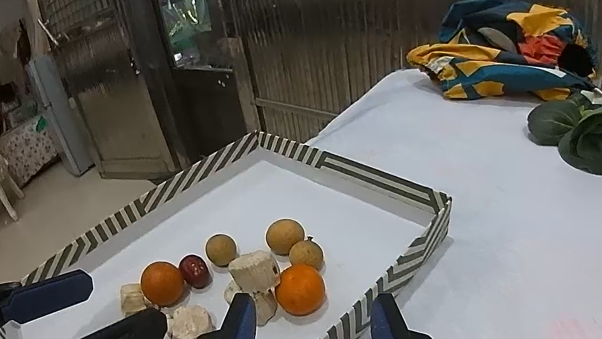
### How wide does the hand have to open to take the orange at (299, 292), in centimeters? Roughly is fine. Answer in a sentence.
The orange at (299, 292) is approximately 3 cm in width.

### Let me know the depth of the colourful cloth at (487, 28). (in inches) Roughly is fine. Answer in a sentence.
The estimated depth of the colourful cloth at (487, 28) from the camera is 19 in.

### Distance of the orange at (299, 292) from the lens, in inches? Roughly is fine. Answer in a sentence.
Along the camera's viewing axis, the orange at (299, 292) is 8 in out.

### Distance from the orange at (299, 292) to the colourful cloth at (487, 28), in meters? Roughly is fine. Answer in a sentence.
A straight line from the colourful cloth at (487, 28) to the orange at (299, 292) would be 0.56 m long.

